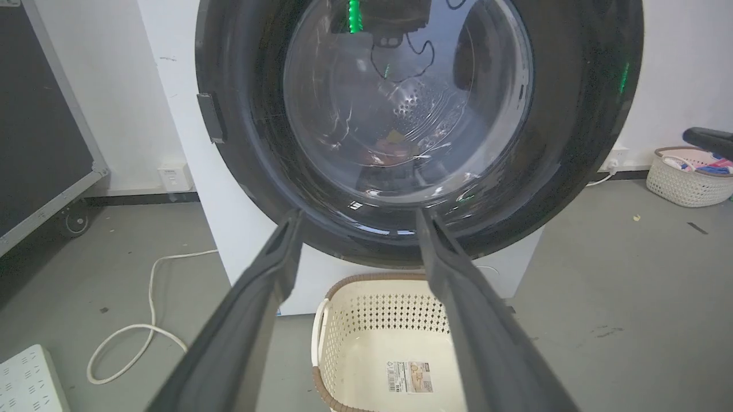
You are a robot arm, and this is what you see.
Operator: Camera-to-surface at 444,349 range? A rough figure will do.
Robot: Close to 0.58 m.
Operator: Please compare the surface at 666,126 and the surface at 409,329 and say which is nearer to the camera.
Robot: The surface at 409,329 is in front.
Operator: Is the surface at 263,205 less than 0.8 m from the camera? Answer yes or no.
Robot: yes
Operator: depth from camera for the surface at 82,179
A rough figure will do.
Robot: Its depth is about 0.89 m.
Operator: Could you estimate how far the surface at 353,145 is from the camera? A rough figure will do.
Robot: It's roughly 0.45 m from the lens.
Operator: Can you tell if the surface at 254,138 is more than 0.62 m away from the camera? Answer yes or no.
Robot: no
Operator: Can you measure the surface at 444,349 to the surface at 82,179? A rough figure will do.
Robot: Best guess: 1.21 m.
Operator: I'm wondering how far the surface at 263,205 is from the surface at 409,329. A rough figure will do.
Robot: Approximately 0.41 m.
